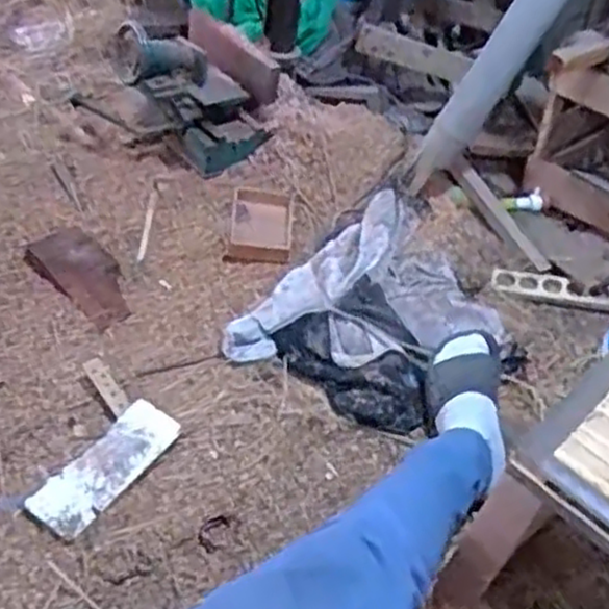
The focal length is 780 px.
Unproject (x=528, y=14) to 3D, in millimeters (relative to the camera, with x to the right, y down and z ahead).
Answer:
(398, -517, 1394)

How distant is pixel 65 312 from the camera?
1.265m

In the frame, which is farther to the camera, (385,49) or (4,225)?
(385,49)

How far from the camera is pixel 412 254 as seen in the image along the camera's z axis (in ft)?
4.770

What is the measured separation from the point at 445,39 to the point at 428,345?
4.060 feet

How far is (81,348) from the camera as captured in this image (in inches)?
48.83

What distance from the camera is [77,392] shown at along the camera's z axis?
1164mm

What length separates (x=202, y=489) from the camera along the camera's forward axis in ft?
3.548

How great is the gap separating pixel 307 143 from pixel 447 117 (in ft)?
0.917

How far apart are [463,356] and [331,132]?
22.79 inches

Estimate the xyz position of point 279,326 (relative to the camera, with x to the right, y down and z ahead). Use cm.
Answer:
(-4.2, 3.6, 129.1)

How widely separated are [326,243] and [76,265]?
445mm

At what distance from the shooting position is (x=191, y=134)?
4.987 ft

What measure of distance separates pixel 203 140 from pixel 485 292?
0.627m

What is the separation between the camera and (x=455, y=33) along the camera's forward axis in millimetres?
2213

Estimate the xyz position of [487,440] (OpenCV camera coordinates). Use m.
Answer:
(0.250, 0.186, 1.068)

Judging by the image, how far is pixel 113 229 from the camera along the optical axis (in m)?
1.405

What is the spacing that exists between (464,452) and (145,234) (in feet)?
2.325

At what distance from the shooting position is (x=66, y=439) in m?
1.102

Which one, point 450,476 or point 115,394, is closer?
point 450,476

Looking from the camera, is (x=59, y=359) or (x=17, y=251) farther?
(x=17, y=251)

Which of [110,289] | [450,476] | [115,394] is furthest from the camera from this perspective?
[110,289]

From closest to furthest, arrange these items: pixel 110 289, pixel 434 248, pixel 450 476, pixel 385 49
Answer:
pixel 450 476 < pixel 110 289 < pixel 434 248 < pixel 385 49
